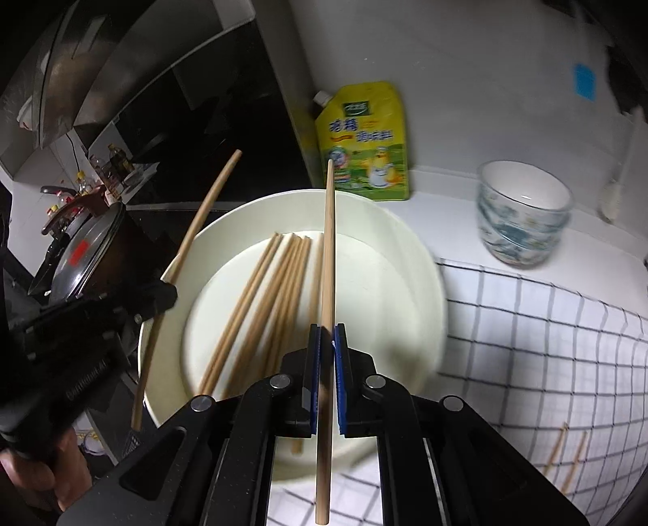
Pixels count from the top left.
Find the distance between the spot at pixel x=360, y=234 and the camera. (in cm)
About 27.6 cm from the camera.
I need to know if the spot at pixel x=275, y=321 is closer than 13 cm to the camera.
No.
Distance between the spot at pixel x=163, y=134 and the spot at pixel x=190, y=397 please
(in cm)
It comes to 45.9 cm.
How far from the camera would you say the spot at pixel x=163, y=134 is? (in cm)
Approximately 35.0 cm.
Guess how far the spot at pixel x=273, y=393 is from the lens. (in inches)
Maybe 2.8 in.
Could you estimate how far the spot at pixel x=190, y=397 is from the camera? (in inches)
The spot at pixel x=190, y=397 sits about 8.3 in away.
